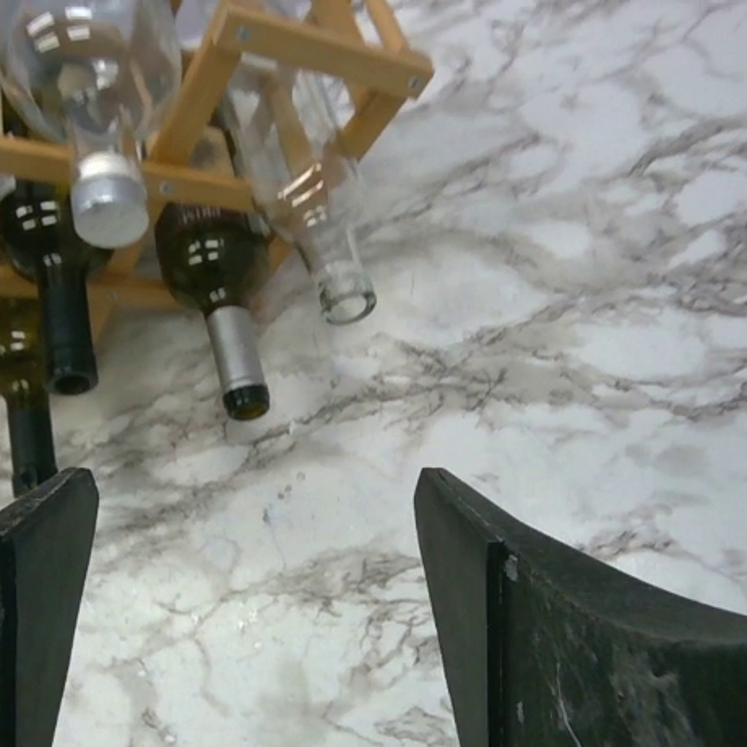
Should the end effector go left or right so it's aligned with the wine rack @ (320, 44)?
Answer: Right, as far as I can tell.
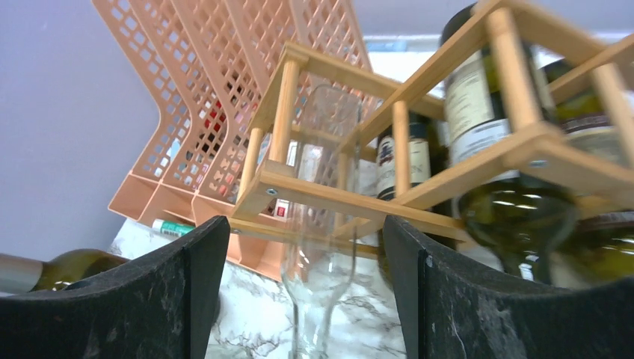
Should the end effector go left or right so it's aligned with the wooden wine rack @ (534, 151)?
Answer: Right, as far as I can tell.
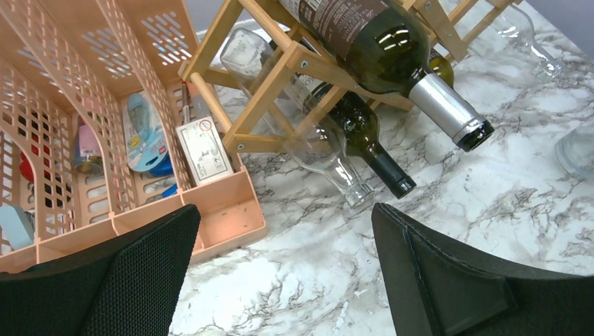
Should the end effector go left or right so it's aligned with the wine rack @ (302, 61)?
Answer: Right, as far as I can tell.
